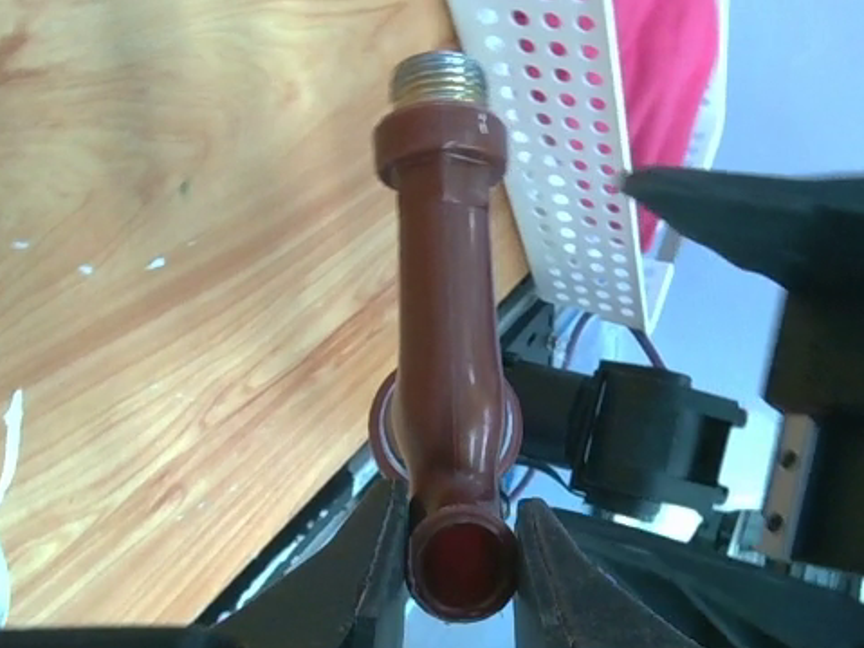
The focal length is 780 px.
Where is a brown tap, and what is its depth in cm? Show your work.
Pixel: (444, 419)
Endpoints: (445, 53), (445, 618)
Size in pixels = 618 - 53 = 565 px
True size ≈ 10.5 cm
Depth = focal length · true size / size in pixels = 780 · 10.5 / 565 = 14.5 cm
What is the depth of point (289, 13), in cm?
27.2
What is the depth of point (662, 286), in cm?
53.6
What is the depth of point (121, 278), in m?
0.235
